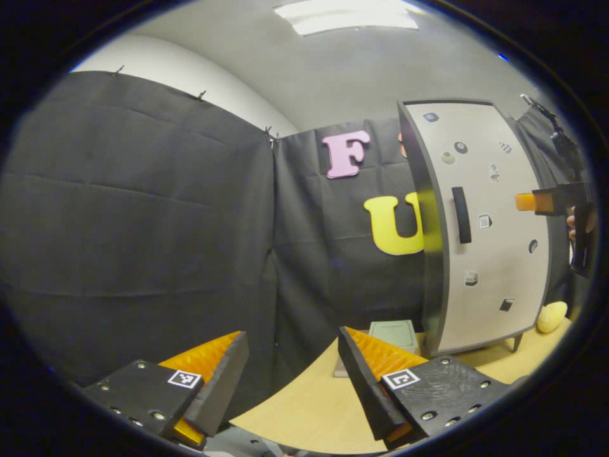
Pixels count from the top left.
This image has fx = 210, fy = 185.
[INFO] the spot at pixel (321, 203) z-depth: 1089 millimetres
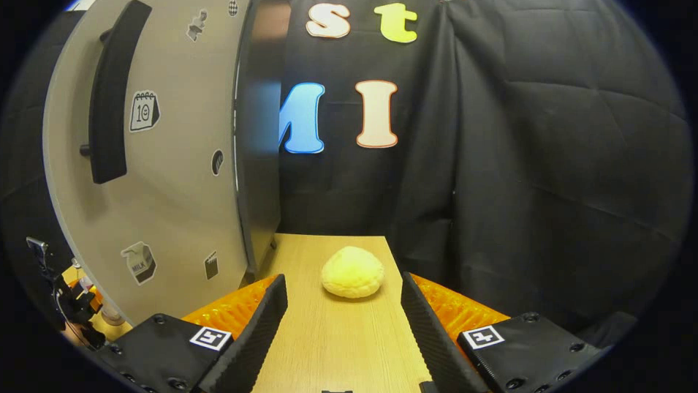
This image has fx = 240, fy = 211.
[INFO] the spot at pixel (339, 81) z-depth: 744 millimetres
